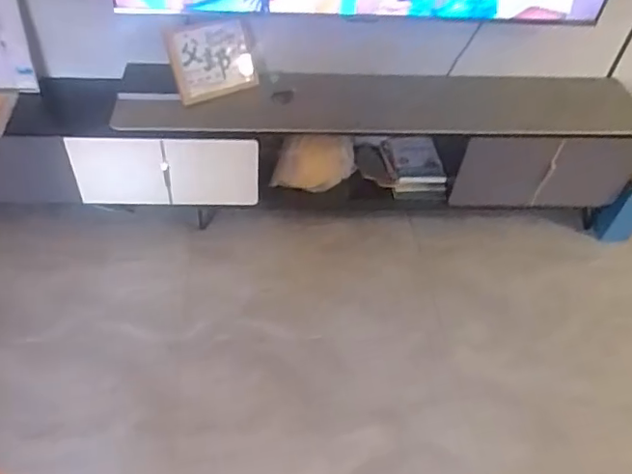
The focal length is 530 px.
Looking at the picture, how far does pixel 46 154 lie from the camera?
1.607m

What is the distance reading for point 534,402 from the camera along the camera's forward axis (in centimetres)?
148.1

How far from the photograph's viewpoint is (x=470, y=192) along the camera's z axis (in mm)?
1880

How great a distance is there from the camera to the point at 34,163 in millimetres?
1631

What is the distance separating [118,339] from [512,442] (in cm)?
112.8

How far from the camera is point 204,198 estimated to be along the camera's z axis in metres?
1.782

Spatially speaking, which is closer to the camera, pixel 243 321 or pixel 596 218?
pixel 243 321

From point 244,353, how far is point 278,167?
2.164ft

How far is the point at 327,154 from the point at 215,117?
1.307 ft

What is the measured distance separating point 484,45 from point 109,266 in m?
1.404

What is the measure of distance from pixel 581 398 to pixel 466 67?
1.084 meters

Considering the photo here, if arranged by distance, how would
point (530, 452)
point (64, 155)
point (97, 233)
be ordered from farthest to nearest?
point (97, 233) > point (64, 155) > point (530, 452)

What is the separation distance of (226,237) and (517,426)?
1076mm

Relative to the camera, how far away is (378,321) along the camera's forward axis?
161.1cm

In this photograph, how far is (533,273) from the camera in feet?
5.962

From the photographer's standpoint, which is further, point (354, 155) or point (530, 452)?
point (354, 155)

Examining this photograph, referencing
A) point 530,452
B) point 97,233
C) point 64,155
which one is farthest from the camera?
point 97,233

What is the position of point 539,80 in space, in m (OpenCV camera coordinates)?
(0.734, -0.510, 1.849)

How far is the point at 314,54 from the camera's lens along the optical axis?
5.762 ft

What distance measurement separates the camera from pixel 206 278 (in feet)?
5.671

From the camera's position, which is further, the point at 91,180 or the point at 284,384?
the point at 91,180

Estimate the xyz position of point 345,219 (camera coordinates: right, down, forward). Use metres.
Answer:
(0.101, -0.057, 1.862)

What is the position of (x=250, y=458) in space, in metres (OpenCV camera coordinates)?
(-0.168, 0.567, 1.330)
